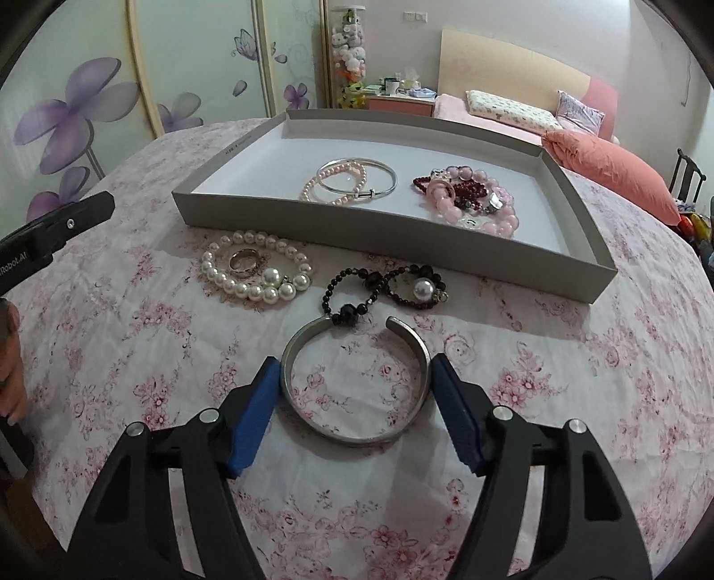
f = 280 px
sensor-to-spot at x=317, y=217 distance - 15.5 centimetres
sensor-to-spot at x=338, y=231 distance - 16.0 centimetres
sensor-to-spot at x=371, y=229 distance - 15.2 centimetres
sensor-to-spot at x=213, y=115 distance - 94.3 centimetres
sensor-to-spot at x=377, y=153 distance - 26.2 centimetres
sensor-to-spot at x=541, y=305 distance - 14.3 centimetres
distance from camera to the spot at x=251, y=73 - 103.2 centimetres
